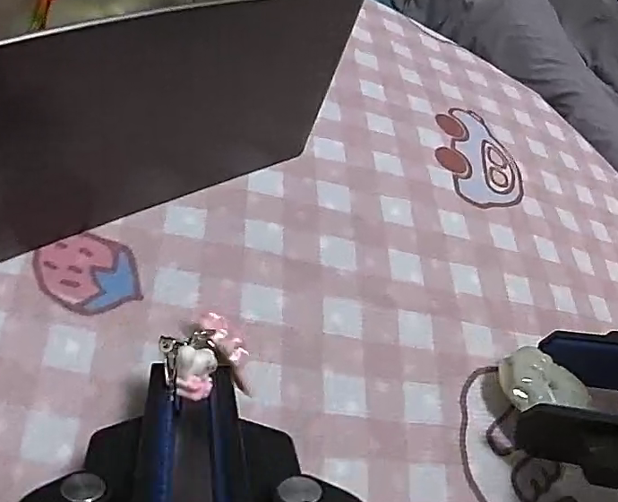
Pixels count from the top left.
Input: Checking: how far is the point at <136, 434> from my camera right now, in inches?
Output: Roughly 3.6 inches.
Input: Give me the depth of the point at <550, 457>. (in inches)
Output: That's 5.5 inches.
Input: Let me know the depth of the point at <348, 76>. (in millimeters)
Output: Roughly 241 millimeters from the viewpoint.
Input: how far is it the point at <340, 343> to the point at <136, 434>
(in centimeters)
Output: It comes to 7.4 centimeters.
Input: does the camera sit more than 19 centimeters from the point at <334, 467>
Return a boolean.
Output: false
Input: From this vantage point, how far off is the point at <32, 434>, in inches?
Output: Maybe 4.3 inches.
